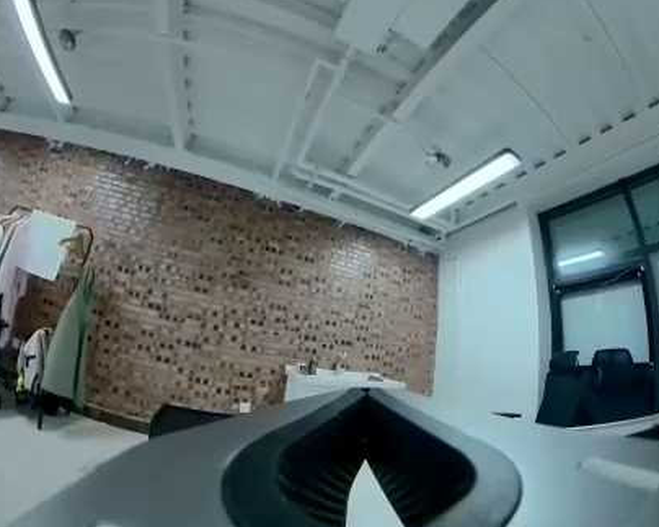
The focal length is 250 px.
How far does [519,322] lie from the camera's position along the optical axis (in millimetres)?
1857

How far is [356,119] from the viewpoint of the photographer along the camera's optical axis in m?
1.96

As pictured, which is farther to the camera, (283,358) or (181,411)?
(283,358)

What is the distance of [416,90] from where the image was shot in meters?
1.41

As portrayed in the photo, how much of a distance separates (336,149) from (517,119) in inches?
65.28

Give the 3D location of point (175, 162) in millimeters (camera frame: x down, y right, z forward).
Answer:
(-1037, -1596, 2282)

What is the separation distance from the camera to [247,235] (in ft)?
7.84

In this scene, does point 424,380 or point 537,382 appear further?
point 424,380

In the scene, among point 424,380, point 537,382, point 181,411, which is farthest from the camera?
point 424,380

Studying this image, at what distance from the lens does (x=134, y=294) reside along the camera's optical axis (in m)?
1.91

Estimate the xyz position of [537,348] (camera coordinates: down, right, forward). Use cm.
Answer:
(73.2, 178.0, 161.4)

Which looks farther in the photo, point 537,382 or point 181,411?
point 537,382

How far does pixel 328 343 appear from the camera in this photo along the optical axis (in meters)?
2.39

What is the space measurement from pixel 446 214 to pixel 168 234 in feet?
10.09

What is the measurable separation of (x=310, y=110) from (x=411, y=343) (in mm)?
2652

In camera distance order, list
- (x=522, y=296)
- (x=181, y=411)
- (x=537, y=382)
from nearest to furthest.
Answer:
(x=181, y=411)
(x=537, y=382)
(x=522, y=296)

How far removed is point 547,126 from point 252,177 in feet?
9.26

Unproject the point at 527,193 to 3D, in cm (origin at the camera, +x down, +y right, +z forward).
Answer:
(-73.7, 196.3, 196.9)

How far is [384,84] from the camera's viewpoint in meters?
1.58

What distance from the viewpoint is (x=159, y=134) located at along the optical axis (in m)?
2.30

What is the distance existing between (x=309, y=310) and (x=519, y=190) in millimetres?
2510

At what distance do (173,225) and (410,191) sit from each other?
2.50 m

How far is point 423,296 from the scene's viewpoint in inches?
116.36
